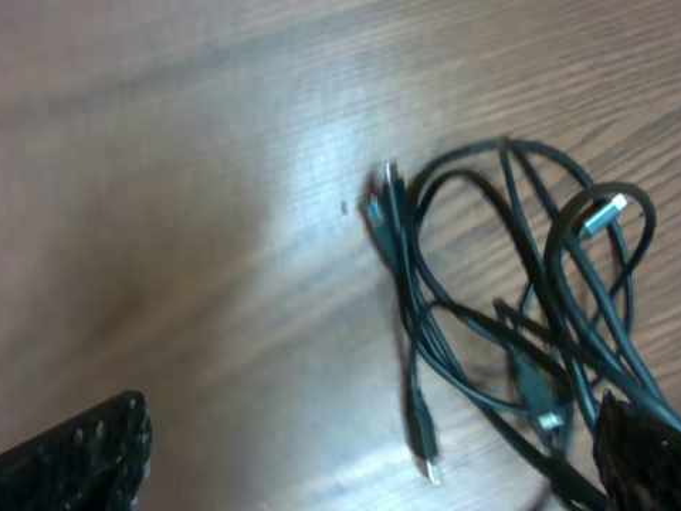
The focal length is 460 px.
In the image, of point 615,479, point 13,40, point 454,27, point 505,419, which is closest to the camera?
point 615,479

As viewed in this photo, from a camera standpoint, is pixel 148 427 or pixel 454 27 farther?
pixel 454 27

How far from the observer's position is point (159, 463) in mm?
223

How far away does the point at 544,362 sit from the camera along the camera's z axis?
25.0 centimetres

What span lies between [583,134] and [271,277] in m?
0.184

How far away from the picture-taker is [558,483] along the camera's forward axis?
259 mm

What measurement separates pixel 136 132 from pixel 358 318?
0.132 meters

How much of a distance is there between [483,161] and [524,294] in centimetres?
7.6

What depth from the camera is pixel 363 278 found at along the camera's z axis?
0.756ft

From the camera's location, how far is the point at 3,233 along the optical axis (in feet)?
0.673

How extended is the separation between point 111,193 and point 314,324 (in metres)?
0.108

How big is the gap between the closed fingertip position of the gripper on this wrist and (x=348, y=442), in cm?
15.4

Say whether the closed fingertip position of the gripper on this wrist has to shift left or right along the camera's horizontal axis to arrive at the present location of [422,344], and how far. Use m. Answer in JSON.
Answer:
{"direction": "right", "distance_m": 0.036}

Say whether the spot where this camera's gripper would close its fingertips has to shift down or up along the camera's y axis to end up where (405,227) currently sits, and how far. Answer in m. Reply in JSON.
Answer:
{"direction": "up", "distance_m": 0.048}

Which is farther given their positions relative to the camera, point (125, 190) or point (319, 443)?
point (319, 443)

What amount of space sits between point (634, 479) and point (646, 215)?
22.5 cm

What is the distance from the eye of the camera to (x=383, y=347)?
0.235m

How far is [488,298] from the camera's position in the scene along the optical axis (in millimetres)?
242

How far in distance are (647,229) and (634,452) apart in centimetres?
22.3

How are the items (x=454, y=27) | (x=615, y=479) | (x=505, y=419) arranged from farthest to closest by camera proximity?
(x=505, y=419) > (x=454, y=27) > (x=615, y=479)

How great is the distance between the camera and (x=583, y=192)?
0.769 feet

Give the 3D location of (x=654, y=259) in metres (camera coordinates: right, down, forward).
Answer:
(0.186, 0.002, 0.257)

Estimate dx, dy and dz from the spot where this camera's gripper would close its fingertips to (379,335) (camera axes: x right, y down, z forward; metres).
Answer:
(0.013, 0.007, 0.139)

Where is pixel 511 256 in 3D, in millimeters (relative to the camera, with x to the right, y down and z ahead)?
(92, 0, 242)

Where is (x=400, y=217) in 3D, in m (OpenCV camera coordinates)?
(0.030, -0.019, 0.228)

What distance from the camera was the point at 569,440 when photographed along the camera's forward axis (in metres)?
0.258

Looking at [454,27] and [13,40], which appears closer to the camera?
[13,40]
